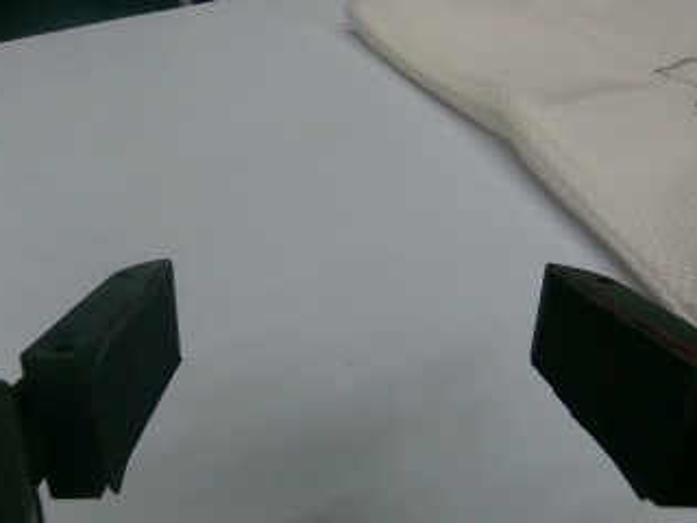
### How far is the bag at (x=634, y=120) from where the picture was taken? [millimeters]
257 mm

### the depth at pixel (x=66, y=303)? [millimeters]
172 mm

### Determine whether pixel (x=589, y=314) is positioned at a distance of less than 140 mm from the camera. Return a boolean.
true

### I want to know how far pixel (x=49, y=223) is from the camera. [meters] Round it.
0.20 m

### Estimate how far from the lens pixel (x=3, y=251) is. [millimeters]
188 mm

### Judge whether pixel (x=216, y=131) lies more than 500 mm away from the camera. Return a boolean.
false

